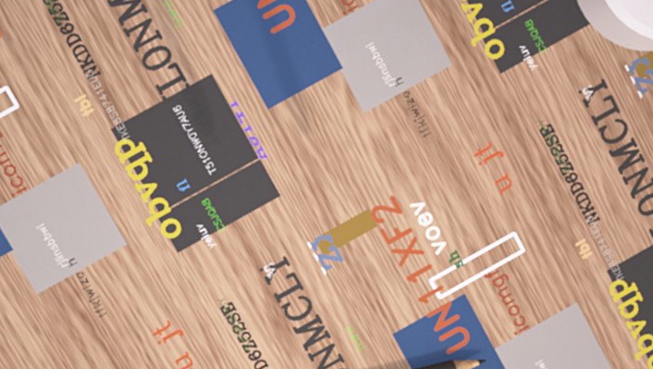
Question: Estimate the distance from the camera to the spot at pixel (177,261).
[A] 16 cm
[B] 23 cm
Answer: [B]

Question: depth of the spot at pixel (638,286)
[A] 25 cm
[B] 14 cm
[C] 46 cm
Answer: [A]

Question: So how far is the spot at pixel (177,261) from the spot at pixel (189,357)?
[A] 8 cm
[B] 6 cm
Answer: [B]

